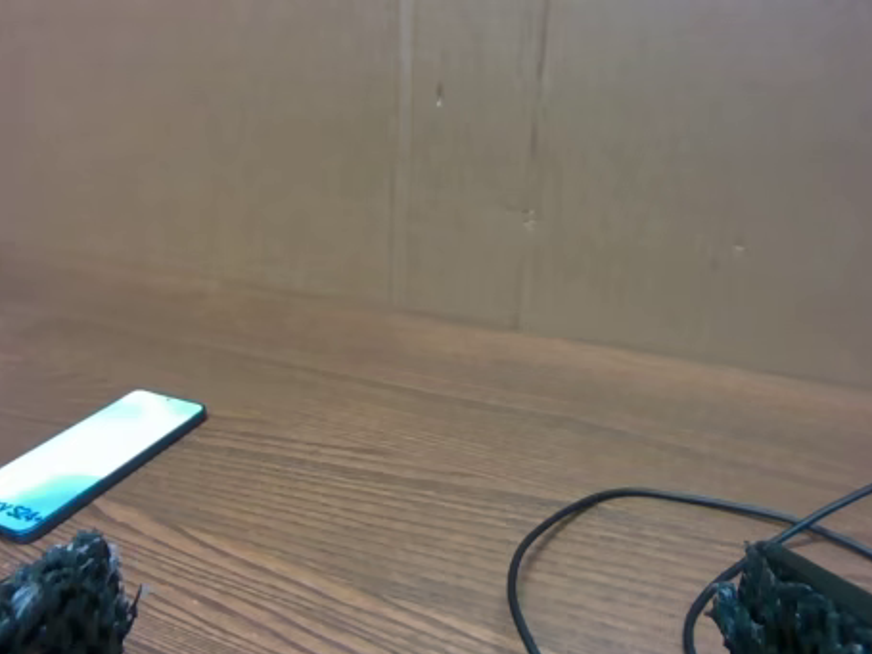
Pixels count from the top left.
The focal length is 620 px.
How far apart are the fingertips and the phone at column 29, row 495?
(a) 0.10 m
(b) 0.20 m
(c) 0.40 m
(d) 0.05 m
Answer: (c) 0.40 m
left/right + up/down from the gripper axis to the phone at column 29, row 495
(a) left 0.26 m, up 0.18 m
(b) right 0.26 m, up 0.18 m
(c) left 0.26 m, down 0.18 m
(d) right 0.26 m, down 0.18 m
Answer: (c) left 0.26 m, down 0.18 m
